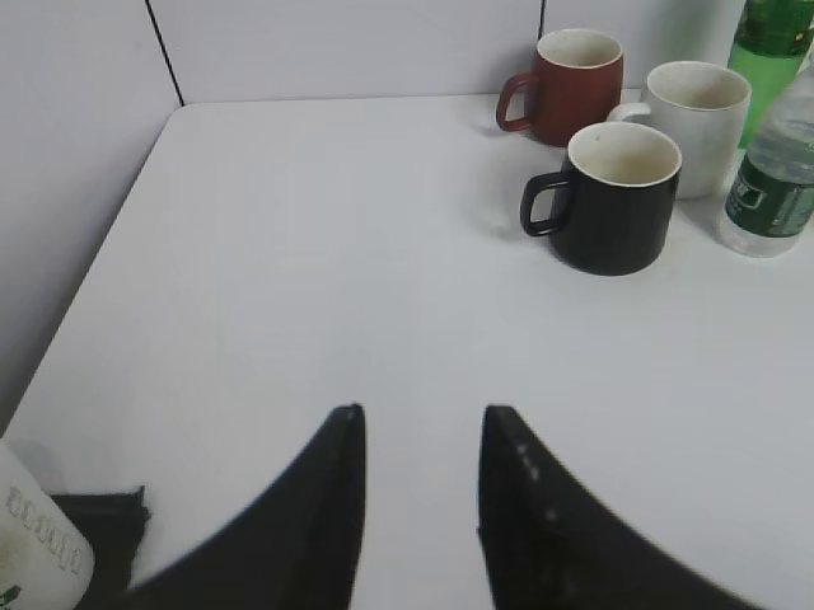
Q: will need to grip the black cup at (617, 198), how wide is it
A: roughly 10.3 cm
Q: How far away does the black cup at (617, 198) sit from the point where this was shot?
A: About 43.7 cm.
Q: How far back from the lens is the dark red mug at (566, 81)?
A: The camera is 56.4 cm from the dark red mug at (566, 81).
Q: The white mug at (693, 109) — depth?
A: It's about 49.7 cm away.
